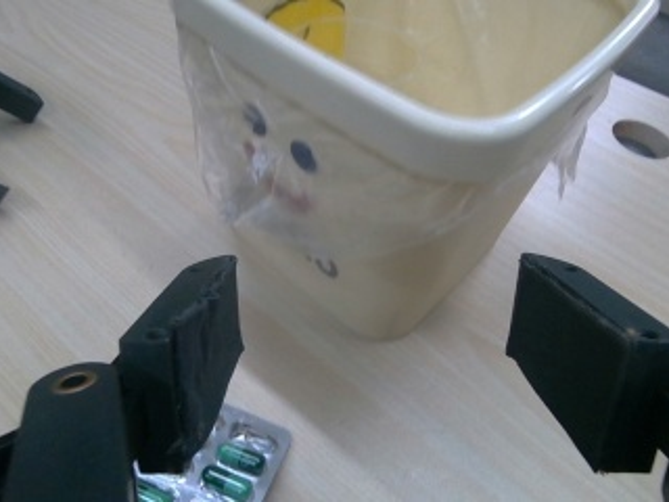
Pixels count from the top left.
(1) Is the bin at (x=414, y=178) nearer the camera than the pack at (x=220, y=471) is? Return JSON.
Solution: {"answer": true}
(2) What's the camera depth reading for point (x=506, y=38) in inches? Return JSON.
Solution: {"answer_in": 9.5}
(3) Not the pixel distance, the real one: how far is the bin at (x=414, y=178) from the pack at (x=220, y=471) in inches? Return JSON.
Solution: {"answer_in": 6.0}
